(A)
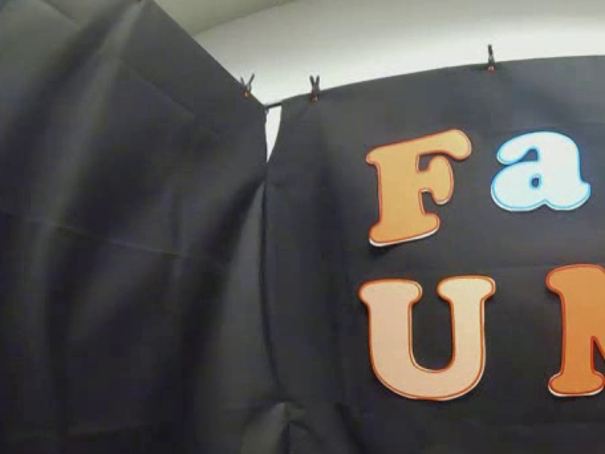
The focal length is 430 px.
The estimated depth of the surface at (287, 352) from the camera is 102.4 centimeters.
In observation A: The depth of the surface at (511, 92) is 94.9 centimeters.
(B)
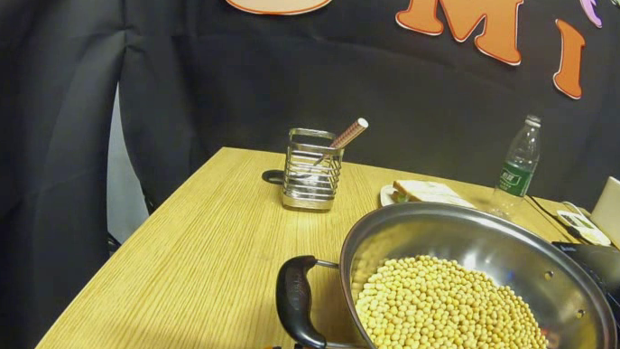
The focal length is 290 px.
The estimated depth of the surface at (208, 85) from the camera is 62.5 centimeters.
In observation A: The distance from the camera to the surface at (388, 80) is 122.0 centimeters.
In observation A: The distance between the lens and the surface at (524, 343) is 70.6 centimeters.
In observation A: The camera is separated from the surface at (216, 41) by 258.3 centimeters.
